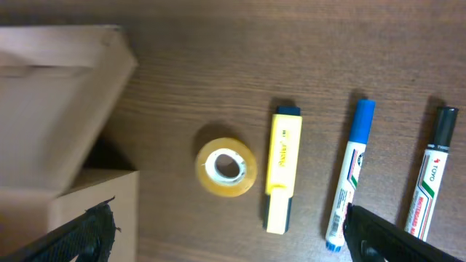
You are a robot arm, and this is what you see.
**If this picture were rotated 90 degrees clockwise, which of the tape roll at (228, 186) or the yellow highlighter at (287, 119) would be further left?
(1) the tape roll
(2) the yellow highlighter**
1

**From the camera's point of view, which way should the gripper move to get away from the yellow highlighter at (287, 119), right or left?
(1) left
(2) right**
1

**Compared with the tape roll at (228, 186), does the yellow highlighter at (287, 119) have more room between it and the photo's top edge?
(1) yes
(2) no**
2

